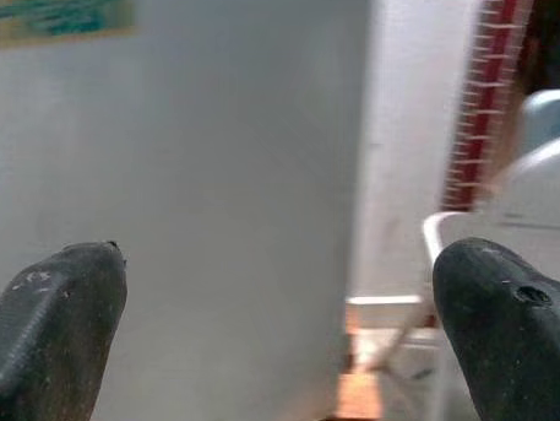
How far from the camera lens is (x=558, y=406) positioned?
6.7cm

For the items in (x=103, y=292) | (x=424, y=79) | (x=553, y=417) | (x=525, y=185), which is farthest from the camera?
(x=424, y=79)

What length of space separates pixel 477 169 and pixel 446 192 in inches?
2.74

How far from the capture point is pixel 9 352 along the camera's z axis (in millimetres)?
58

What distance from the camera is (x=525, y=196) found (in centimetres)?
48.5

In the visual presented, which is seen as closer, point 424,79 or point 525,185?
point 525,185

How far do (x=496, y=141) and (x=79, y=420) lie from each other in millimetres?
1004

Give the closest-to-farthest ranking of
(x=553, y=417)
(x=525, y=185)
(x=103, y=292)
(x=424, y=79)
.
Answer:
(x=553, y=417), (x=103, y=292), (x=525, y=185), (x=424, y=79)

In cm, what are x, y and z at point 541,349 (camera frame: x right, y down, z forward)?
(3.7, 2.0, 7.1)

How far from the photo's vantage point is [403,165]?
101.8cm

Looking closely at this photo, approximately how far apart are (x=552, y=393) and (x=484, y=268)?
25 millimetres

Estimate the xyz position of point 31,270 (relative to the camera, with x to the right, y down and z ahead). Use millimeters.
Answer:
(-39, 10, 76)

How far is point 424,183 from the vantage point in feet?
3.41

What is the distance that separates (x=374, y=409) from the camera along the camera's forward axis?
0.81 metres

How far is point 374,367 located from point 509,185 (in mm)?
595

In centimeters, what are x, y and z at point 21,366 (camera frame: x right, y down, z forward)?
(-3.2, 1.9, 5.8)

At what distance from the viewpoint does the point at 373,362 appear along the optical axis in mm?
981

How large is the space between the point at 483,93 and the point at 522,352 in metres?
0.95

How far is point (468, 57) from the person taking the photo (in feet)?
3.01

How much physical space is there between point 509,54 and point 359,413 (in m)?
0.68

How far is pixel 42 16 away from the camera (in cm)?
42.3

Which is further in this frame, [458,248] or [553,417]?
[458,248]
